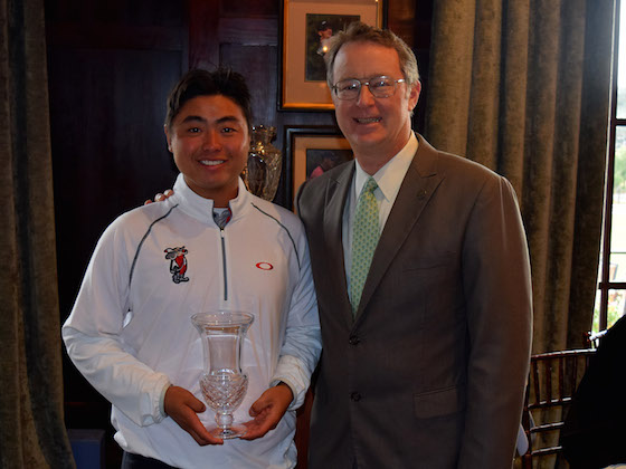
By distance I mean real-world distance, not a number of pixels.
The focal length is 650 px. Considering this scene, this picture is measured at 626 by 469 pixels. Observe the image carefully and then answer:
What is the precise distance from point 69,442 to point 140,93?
1.54 metres

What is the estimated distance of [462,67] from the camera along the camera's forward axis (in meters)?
2.71

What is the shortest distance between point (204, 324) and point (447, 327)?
57cm

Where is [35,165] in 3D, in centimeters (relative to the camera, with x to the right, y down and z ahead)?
(-115, -28, 266)

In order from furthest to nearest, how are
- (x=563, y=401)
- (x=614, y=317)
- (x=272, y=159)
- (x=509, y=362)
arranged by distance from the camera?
(x=614, y=317)
(x=272, y=159)
(x=563, y=401)
(x=509, y=362)

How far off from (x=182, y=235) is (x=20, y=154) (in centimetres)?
150

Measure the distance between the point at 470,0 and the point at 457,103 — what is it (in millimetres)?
420

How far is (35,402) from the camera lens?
109 inches

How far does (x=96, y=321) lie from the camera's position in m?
1.49

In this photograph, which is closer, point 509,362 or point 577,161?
point 509,362

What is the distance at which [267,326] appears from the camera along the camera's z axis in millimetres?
1559

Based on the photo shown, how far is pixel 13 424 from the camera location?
105 inches

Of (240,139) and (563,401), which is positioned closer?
(240,139)

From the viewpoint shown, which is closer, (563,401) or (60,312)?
(563,401)

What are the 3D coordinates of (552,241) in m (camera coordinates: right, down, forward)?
(1.03, 0.03, 2.83)

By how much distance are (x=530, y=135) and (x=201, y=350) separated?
1.88m

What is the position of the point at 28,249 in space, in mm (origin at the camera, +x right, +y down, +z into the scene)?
(-1208, 64, 2737)

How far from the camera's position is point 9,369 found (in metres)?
2.65

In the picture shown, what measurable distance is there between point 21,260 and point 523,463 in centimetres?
211

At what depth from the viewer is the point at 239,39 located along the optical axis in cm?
281

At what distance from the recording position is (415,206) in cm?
155

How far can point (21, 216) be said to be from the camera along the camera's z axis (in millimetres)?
2741

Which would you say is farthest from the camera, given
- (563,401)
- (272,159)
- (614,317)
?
(614,317)
